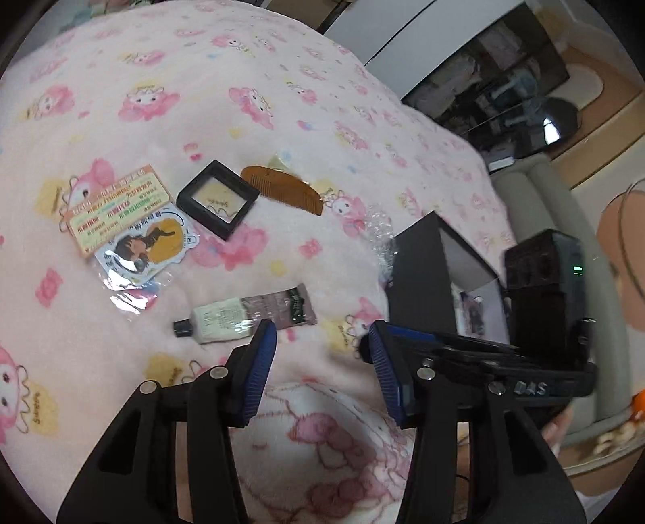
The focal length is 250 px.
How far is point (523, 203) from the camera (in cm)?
100.8
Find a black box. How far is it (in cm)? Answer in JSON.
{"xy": [419, 266], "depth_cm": 32.6}
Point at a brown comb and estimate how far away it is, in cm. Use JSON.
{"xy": [286, 190], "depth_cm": 30.7}
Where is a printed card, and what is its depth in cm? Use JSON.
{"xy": [117, 202], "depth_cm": 16.7}
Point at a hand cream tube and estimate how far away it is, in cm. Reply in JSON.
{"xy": [246, 315], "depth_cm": 21.5}
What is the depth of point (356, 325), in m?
0.285
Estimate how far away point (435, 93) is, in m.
1.432
